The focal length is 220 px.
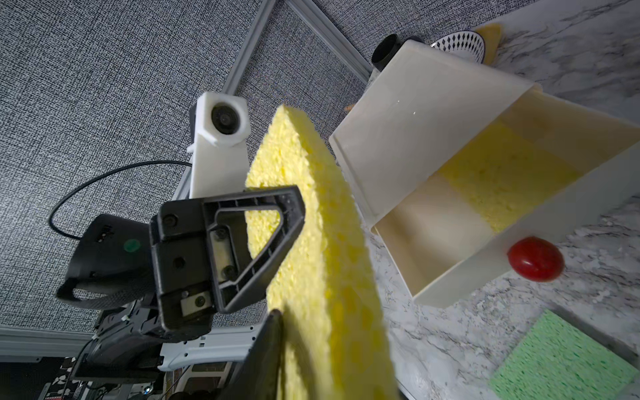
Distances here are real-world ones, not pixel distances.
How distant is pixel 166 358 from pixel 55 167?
18.43 inches

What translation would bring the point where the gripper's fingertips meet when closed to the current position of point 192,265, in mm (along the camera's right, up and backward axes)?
(-72, 11, -39)

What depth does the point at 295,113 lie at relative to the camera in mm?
102

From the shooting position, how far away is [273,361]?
0.072 metres

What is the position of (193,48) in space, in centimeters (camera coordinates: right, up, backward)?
(-30.8, 35.5, -58.5)

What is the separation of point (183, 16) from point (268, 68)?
23.6cm

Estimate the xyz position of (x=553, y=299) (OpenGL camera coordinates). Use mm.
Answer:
(301, -123, -278)

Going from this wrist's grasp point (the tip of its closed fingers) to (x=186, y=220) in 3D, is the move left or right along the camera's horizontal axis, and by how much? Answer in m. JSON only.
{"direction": "left", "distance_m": 0.075}

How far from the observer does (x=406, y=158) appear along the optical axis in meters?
0.261

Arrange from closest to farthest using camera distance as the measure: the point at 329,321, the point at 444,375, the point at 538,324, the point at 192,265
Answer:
the point at 329,321
the point at 192,265
the point at 538,324
the point at 444,375

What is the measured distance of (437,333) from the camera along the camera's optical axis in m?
0.361

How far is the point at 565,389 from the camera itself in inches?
9.35

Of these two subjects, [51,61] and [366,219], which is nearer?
[366,219]

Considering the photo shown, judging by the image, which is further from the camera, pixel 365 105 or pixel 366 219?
pixel 365 105

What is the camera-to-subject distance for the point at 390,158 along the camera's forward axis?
28.0cm

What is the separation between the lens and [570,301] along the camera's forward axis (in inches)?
10.54

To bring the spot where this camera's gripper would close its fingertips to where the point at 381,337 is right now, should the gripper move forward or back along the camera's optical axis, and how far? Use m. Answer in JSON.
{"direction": "back", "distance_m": 0.033}

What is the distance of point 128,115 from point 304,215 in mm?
666

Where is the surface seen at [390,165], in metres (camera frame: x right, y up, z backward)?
(0.097, 0.033, -0.275)

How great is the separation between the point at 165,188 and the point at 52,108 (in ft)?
0.853

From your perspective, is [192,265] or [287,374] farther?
[192,265]

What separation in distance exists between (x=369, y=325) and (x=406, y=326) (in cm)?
41.8

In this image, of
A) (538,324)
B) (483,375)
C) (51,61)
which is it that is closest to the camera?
(538,324)

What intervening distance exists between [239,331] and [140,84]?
1.902ft

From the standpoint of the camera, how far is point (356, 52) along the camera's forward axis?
797 millimetres

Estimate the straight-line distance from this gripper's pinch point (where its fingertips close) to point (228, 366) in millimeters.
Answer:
946

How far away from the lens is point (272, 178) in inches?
4.29
